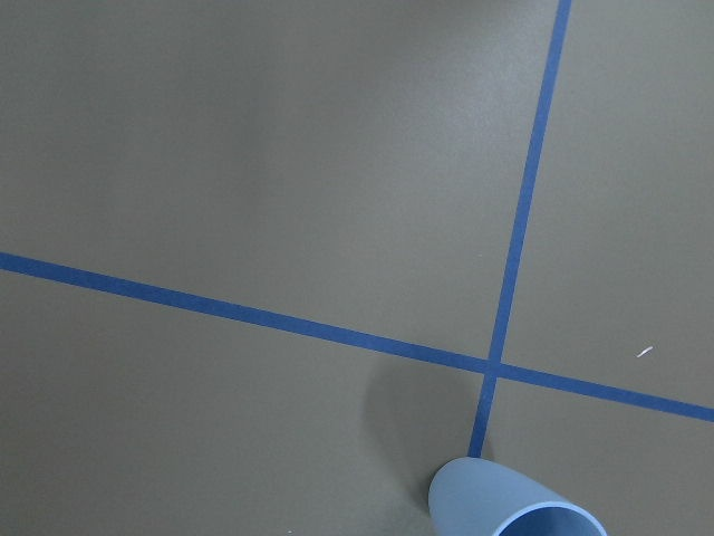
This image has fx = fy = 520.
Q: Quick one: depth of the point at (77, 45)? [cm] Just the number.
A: 32.0
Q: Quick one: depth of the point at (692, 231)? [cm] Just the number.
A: 40.5
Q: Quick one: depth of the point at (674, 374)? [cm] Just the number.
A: 40.1
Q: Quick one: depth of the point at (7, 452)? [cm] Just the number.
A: 31.0
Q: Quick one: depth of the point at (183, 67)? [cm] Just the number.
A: 33.2
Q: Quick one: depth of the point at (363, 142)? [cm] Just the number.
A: 35.4
